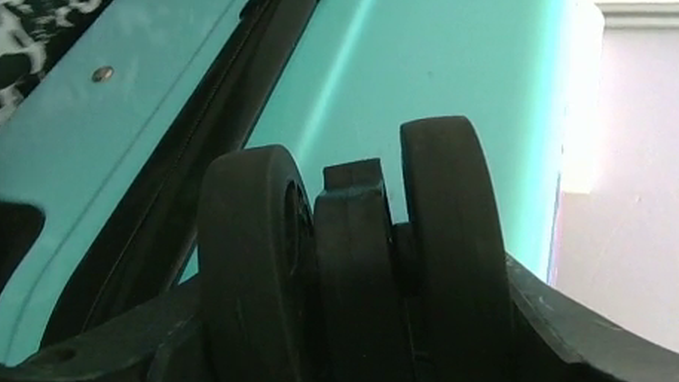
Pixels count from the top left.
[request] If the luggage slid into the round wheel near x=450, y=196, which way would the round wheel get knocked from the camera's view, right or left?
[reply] right
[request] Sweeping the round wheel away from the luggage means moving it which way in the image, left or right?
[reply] right
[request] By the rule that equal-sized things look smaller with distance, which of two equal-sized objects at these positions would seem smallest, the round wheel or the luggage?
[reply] the luggage
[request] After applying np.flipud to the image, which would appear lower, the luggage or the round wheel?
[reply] the luggage
